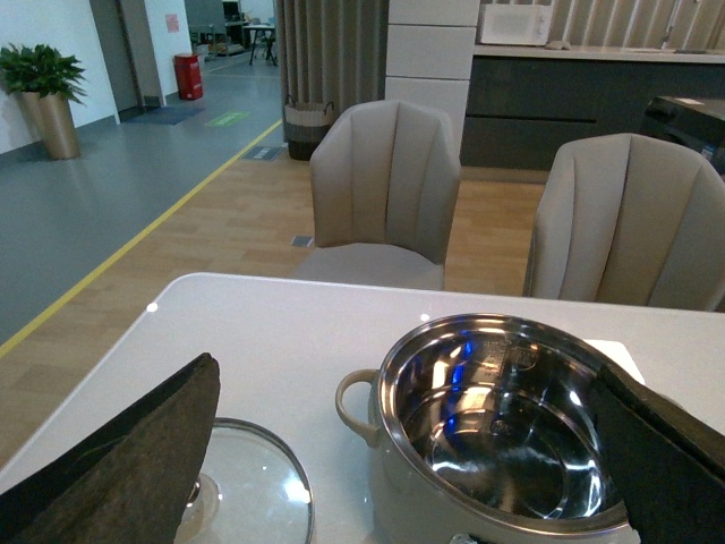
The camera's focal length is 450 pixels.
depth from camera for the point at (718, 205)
93.1 cm.
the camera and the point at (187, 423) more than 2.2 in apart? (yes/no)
Yes.
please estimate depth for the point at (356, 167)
137.4 cm.
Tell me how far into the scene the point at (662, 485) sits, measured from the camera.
7.8 cm.
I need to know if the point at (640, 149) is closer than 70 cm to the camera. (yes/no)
No.
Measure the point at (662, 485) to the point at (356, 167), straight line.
135.1 cm.
